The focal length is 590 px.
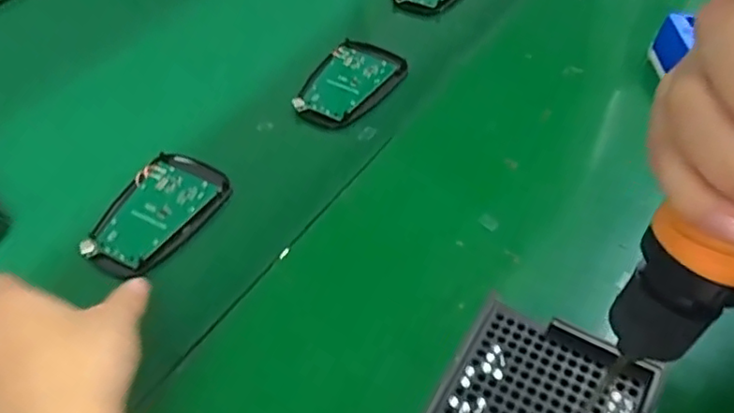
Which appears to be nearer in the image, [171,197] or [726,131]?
[726,131]

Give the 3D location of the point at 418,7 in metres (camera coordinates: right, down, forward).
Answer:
(0.046, -0.179, 0.537)

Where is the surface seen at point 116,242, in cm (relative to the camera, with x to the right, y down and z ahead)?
(-15.9, 2.3, 37.4)

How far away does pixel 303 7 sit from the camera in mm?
946

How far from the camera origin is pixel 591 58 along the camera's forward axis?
1.609 ft

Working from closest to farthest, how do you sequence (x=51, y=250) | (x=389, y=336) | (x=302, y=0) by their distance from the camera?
(x=389, y=336) → (x=51, y=250) → (x=302, y=0)

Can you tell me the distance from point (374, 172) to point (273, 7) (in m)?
0.607

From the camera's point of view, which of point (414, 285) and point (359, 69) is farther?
point (359, 69)

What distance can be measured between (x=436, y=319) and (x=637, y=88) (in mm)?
253

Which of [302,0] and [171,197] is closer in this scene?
[171,197]

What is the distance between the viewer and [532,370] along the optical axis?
0.976ft

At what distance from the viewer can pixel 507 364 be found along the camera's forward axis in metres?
0.300

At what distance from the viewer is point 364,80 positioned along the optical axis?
0.471 meters

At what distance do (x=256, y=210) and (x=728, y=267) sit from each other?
908mm

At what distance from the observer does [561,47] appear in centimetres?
49.2

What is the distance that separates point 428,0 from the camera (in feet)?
1.758

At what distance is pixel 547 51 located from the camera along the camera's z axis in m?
0.482

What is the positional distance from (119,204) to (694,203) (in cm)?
34.7

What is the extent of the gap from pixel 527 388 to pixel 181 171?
0.266 metres

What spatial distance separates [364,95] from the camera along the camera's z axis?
46.1cm

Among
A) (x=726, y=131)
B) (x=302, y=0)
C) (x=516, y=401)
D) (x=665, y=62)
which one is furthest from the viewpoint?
(x=302, y=0)

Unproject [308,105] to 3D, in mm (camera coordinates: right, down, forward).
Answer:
(-44, -76, 449)
